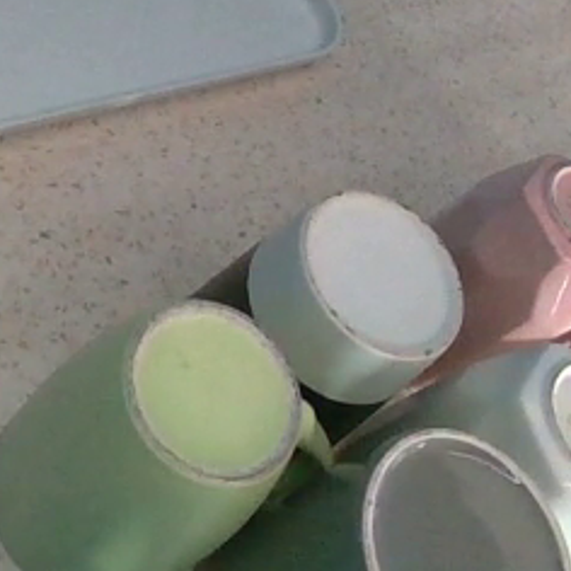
If you faced the camera, which of your ears, left or right, would be farther from the green mug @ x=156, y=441? left
Measured horizontally, which side edge of the photo is a longer distance from the green mug: right or left? right
